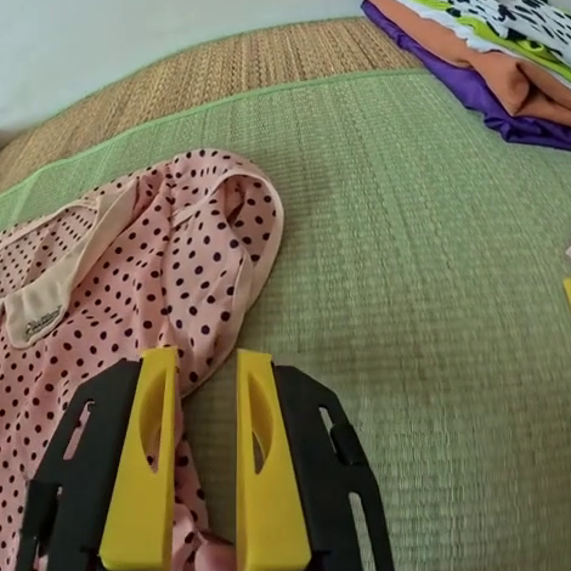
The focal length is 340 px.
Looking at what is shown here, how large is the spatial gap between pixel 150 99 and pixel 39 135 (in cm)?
31.2

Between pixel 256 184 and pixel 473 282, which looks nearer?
pixel 473 282

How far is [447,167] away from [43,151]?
64.3 cm

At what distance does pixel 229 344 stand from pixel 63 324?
14.6 cm

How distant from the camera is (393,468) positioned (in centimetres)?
16.5

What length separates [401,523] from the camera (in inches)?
5.80

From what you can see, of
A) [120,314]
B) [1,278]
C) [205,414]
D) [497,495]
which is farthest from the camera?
[1,278]

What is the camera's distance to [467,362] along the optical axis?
7.56 inches

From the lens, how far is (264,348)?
0.221 meters

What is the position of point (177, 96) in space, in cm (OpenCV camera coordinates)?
(-14.5, -29.3, 46.9)

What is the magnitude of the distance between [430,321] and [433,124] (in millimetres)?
224

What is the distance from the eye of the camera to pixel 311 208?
0.938ft

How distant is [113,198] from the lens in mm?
316

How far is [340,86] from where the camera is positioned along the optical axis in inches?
15.46

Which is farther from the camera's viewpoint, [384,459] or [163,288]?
[163,288]

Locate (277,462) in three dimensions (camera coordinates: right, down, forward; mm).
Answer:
(-1, 41, 73)

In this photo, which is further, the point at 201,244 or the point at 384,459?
the point at 201,244

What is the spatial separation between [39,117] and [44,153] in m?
0.233

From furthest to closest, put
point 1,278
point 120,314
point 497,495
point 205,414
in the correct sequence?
point 1,278, point 120,314, point 205,414, point 497,495

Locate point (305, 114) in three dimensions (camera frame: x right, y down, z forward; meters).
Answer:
(0.028, -0.190, 0.367)

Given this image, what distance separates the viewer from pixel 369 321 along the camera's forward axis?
21.9cm

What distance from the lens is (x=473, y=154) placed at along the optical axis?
0.290m

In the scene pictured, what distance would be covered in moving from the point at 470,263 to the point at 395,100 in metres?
0.227
